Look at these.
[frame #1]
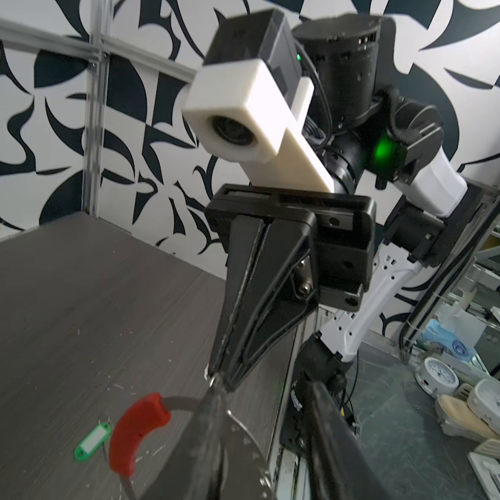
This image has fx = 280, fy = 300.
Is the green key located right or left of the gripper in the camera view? Left
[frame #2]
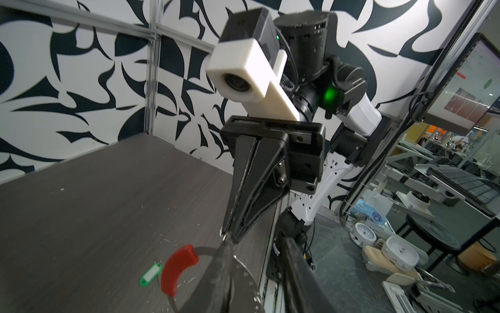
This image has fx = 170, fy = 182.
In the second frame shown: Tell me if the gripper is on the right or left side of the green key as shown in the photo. Right
